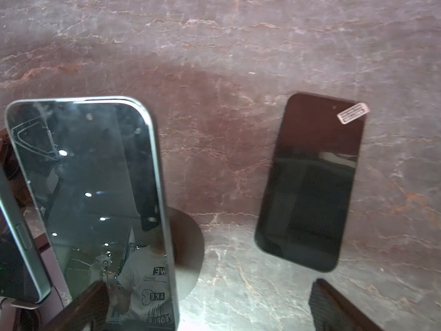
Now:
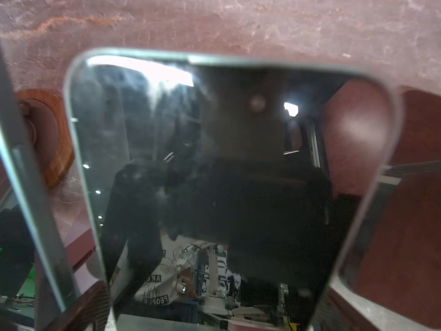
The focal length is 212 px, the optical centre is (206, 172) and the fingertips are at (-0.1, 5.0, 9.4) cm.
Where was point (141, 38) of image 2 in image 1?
[99, 77]
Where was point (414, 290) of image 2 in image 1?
[308, 245]
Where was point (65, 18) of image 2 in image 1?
[42, 67]
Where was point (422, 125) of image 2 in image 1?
[305, 118]
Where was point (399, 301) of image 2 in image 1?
[298, 254]
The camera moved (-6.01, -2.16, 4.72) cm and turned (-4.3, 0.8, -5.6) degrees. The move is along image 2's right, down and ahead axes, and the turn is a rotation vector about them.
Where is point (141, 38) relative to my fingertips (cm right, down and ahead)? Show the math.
Same point in image 1: (99, 77)
Lens distortion: small
Without the rotation = (99, 77) rotated by (4.3, -0.8, 5.6) degrees = (102, 46)
Shift in x = 102 - 141 = -39 px
Pixels from centre = 102 - 206 = -104 px
Depth = (focal length * move right - pixels from centre * move ahead) / shift = (212 * (-6.01) - (-104) * 4.72) / (-39) = (-1274.12 - (-490.88)) / (-39) = -783.24 / (-39) = 20.1 cm
Right of the camera ~ -6.1 cm
Down from the camera ~ -12.0 cm
From the fingertips = (right, down, depth) - fingertips = (-6.1, -12.0, 20.1) - (-0.1, 5.0, 9.4) = (-6.0, -17.0, 10.7) cm
Between the fingers? no
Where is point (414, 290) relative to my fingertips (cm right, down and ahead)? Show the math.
Same point in image 1: (308, 245)
Lens distortion: small
Without the rotation = (308, 245) rotated by (4.3, -0.8, 5.6) degrees = (295, 236)
Shift in x = 295 - 414 = -119 px
Pixels from centre = 295 - 206 = 89 px
Depth = (focal length * move right - pixels from centre * move ahead) / shift = (212 * (-6.01) - 89 * 4.72) / (-119) = (-1274.12 - 420.08) / (-119) = -1694.2 / (-119) = 14.2 cm
Right of the camera ~ 14.0 cm
Down from the camera ~ 7.4 cm
From the fingertips = (right, down, depth) - fingertips = (14.0, 7.4, 14.2) - (-0.1, 5.0, 9.4) = (14.1, 2.4, 4.8) cm
Between the fingers? no
